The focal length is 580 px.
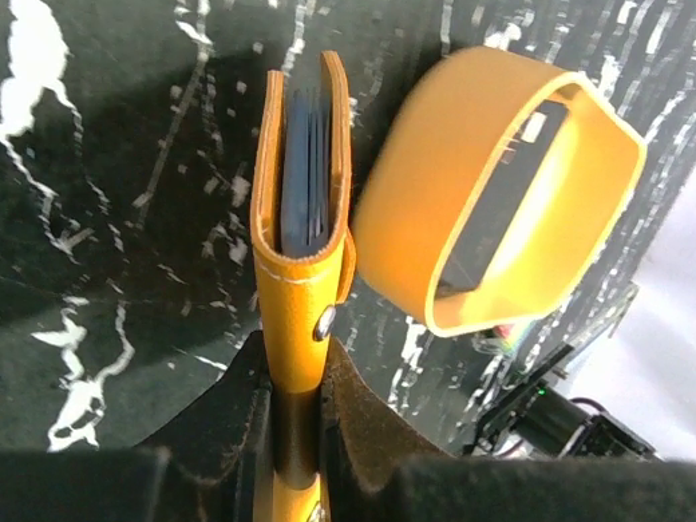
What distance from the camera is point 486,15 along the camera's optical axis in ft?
0.709

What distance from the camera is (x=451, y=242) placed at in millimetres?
183

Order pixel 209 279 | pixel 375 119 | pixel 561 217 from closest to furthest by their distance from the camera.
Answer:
pixel 209 279 → pixel 375 119 → pixel 561 217

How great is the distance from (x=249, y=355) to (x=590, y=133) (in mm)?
254

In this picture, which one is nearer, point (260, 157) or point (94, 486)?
point (94, 486)

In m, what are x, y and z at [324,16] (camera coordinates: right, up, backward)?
(-0.007, 0.066, -0.158)

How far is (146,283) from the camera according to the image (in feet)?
0.515

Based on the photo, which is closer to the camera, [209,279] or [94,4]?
[94,4]

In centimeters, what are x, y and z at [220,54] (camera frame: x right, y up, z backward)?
(-3.1, 5.0, -13.8)

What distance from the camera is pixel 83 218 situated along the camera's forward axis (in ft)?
0.435

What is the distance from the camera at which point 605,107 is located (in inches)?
8.72

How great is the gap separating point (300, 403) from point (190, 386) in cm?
10.1

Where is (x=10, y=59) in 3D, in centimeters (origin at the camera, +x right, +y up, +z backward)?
(-6.4, 3.8, -10.4)

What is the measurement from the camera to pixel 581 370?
0.828 m

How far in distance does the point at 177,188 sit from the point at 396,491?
129 mm

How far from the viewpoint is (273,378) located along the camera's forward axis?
104mm

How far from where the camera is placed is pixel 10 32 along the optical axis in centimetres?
10.2

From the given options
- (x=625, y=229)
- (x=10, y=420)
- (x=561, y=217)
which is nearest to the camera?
(x=10, y=420)

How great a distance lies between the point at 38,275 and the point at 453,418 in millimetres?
397

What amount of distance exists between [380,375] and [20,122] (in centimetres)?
23.7

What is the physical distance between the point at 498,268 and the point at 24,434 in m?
0.258

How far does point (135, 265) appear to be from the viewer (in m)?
0.151

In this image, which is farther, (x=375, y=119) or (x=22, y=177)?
(x=375, y=119)
